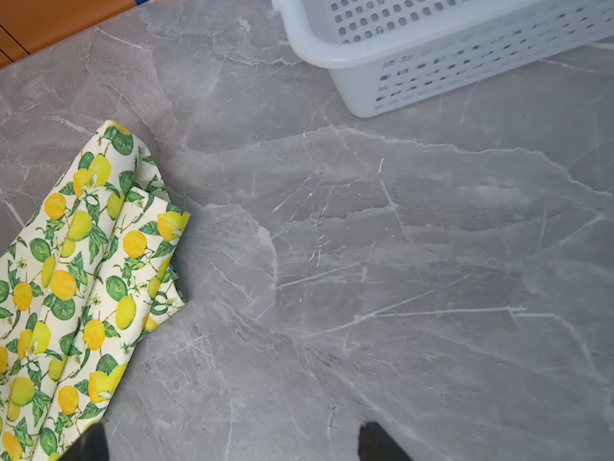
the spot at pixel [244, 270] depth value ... 11 in.
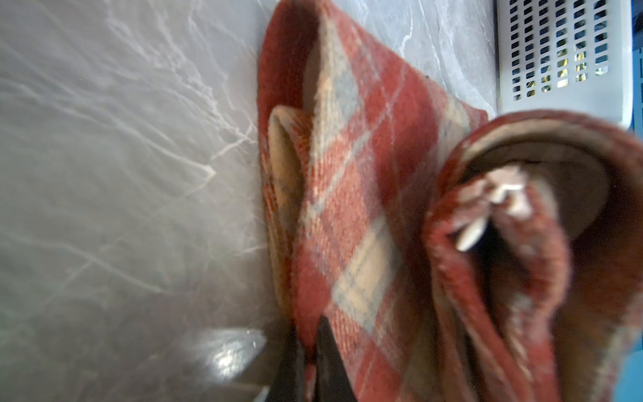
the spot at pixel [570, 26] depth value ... 10 in.
